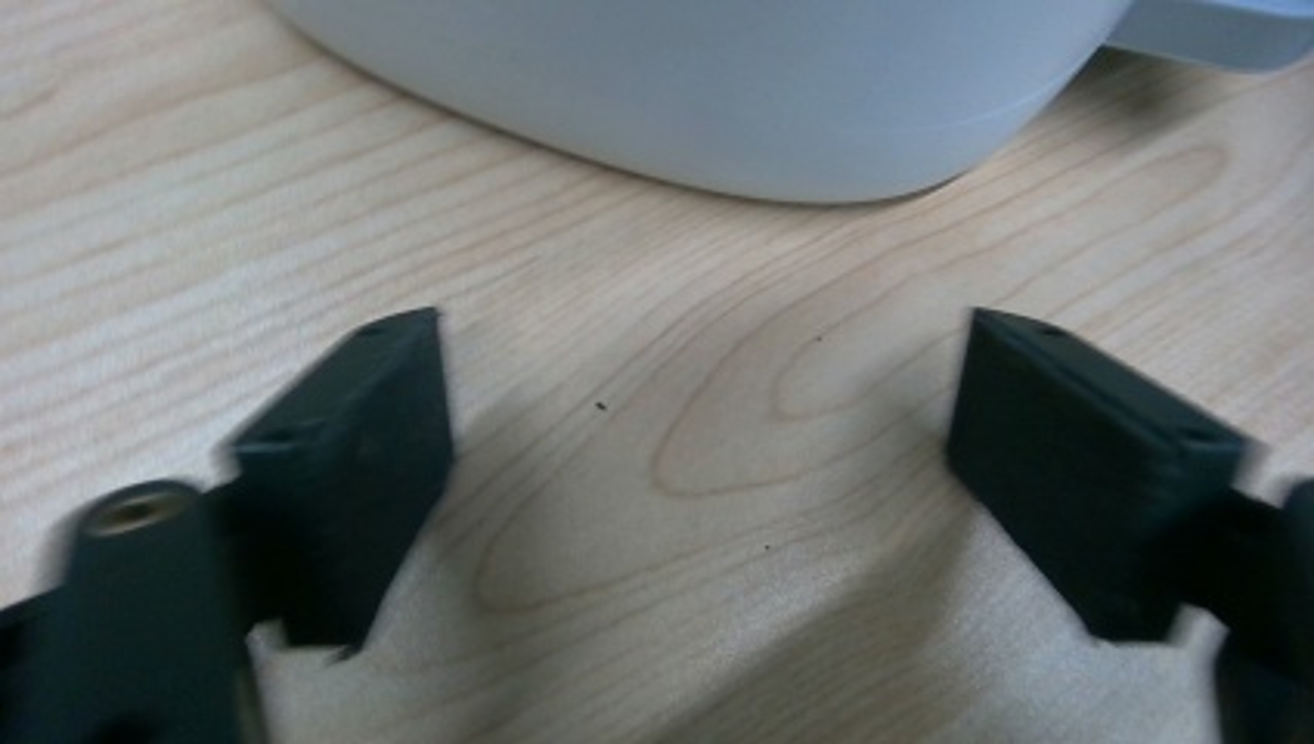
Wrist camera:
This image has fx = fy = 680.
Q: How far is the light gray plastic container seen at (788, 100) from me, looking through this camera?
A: 10.0 centimetres
